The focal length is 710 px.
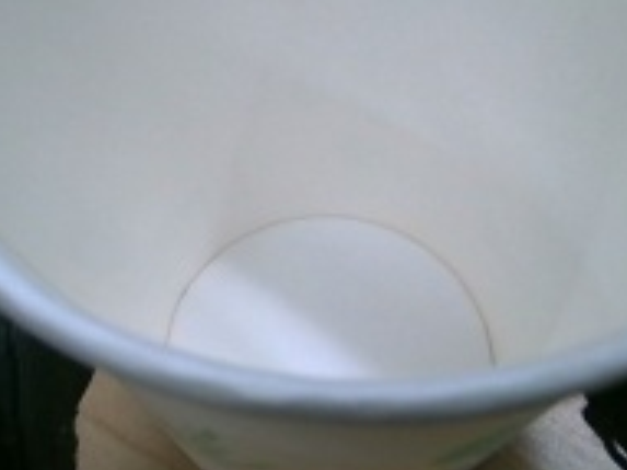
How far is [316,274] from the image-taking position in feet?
0.33

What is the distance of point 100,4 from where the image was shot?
6.2cm

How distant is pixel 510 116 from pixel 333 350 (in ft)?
0.13

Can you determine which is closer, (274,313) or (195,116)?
(195,116)

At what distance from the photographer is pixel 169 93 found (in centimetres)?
7.4

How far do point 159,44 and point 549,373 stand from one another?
5.0 centimetres

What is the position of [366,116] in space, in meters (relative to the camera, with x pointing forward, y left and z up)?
(0.088, -0.006, 0.015)

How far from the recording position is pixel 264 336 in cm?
9.9

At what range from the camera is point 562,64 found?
0.07 meters

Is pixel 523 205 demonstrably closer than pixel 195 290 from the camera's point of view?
Yes

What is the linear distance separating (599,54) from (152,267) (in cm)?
5.6

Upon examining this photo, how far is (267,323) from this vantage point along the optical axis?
10.0 cm

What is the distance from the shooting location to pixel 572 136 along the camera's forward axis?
2.77 inches

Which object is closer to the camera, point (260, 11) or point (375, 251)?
point (260, 11)

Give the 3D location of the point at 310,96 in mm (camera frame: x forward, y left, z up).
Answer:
(86, 0, 17)

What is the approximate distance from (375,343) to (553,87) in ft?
0.14

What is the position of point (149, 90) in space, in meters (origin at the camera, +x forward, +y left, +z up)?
(0.072, 0.017, 0.015)

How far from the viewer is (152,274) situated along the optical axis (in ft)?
0.29

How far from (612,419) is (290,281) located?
0.142 feet

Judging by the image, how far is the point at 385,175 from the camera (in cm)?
9.5
